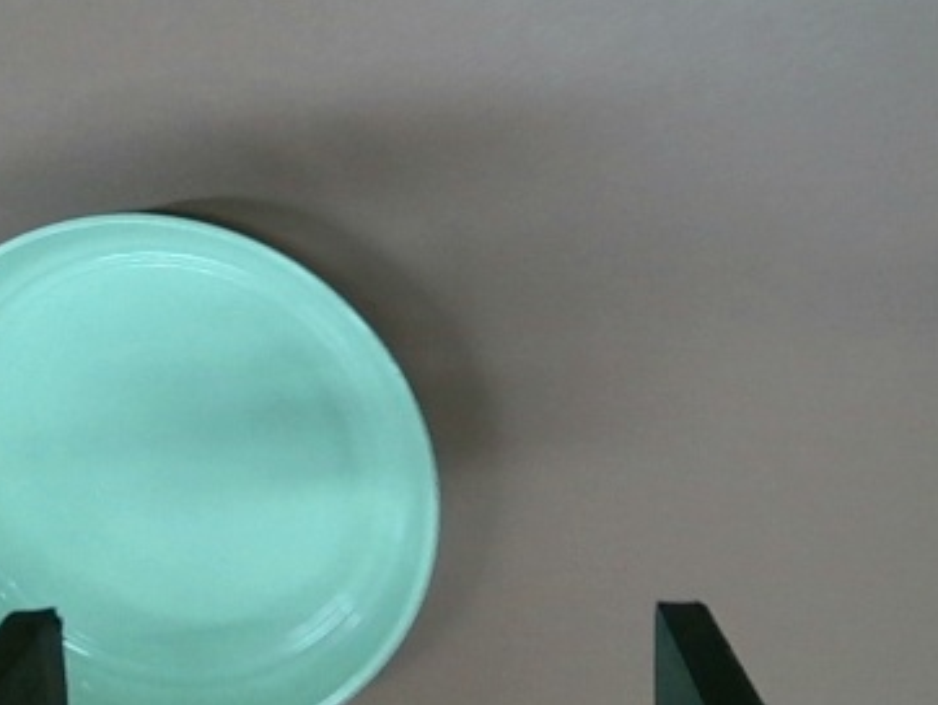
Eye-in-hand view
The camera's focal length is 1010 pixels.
Query: How far am I from the green plate seen at <146, 434>, measured at the fingertips? I need it in centimeters. Round it. Format: JSON
Result: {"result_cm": 22}
